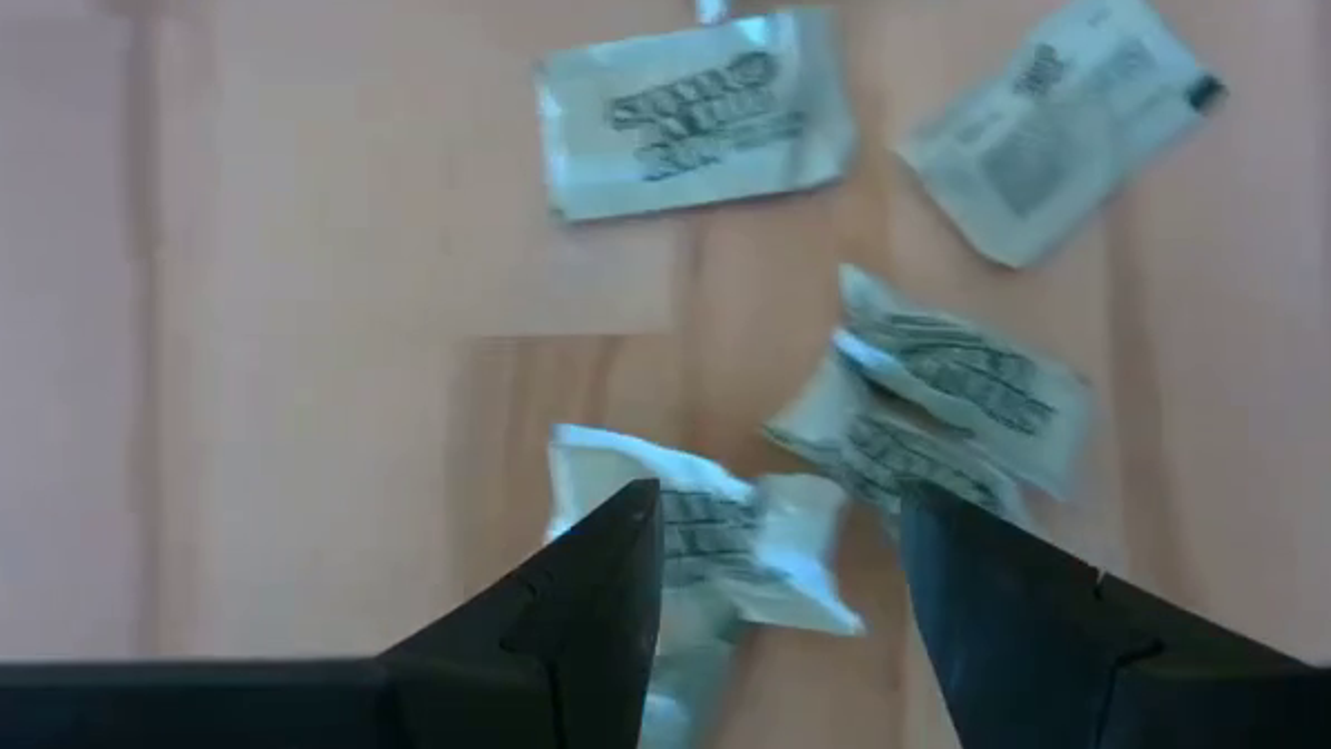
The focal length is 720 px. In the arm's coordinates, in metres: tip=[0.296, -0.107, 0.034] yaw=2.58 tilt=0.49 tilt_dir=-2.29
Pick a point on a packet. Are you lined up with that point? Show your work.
Packet: pixel (1037, 143)
Spot straight below the gripper: (765, 506)
Error right in the picture ≈ 0.055 m
Error up in the picture ≈ 0.070 m
Picture right, in the arm's axes = (cos(yaw), sin(yaw)) = (cos(2.58), sin(2.58)) = (-0.846, 0.533)
Picture up, in the arm's axes = (-sin(yaw), cos(yaw)) = (-0.533, -0.846)
Move = error right × picture right + error up × picture up = 0.055 × (-0.846, 0.533) + 0.070 × (-0.533, -0.846) = (-0.084, -0.030) m
Target = tip + move = (0.296, -0.107) + (-0.084, -0.030) = (0.212, -0.137) m
Distance to move = √((-0.084)² + (-0.030)²) = 0.089 m
Lined up (within 0.02 m)? 0.089 ≥ 0.02, so no
